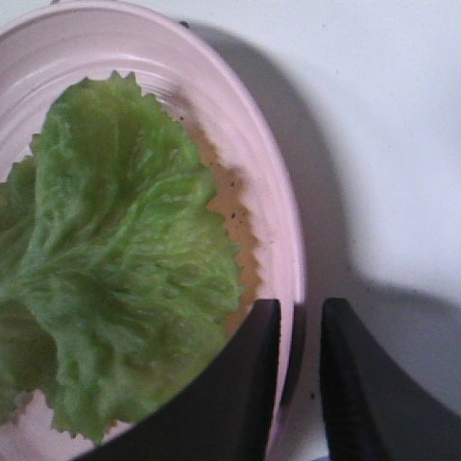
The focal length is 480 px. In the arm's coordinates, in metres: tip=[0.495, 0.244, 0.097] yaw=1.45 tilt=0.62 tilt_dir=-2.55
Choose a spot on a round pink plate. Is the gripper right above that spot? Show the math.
Round pink plate: at (255, 155)
Going straight down, the gripper lands at: (345, 320)
Offset right in the image ≈ -0.029 m
Offset up in the image ≈ 0.054 m
Image right, in the arm's axes = (cos(yaw), sin(yaw)) = (cos(1.45), sin(1.45)) = (0.121, 0.993)
Image up, in the arm's axes = (-sin(yaw), cos(yaw)) = (-0.993, 0.121)
Move = offset right * image right + offset up * image up = -0.029 * (0.121, 0.993) + 0.054 * (-0.993, 0.121) = (-0.057, -0.022) m
Goal = tip + move = (0.495, 0.244) + (-0.057, -0.022) = (0.438, 0.222) m
Distance to move = sqrt((-0.057)^2 + (-0.022)^2) = 0.061 m
Lined up (within 0.02 m)? 0.061 >= 0.02, so no
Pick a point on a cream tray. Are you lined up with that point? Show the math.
Cream tray: at (204, 84)
Going straight down, the gripper lands at: (345, 320)
Offset right in the image ≈ -0.049 m
Offset up in the image ≈ 0.080 m
Image right, in the arm's axes = (cos(yaw), sin(yaw)) = (cos(1.45), sin(1.45)) = (0.121, 0.993)
Image up, in the arm's axes = (-sin(yaw), cos(yaw)) = (-0.993, 0.121)
Move = offset right * image right + offset up * image up = -0.049 * (0.121, 0.993) + 0.080 * (-0.993, 0.121) = (-0.085, -0.039) m
Goal = tip + move = (0.495, 0.244) + (-0.085, -0.039) = (0.410, 0.205) m
Distance to move = sqrt((-0.085)^2 + (-0.039)^2) = 0.094 m
Lined up (within 0.02 m)? 0.094 >= 0.02, so no
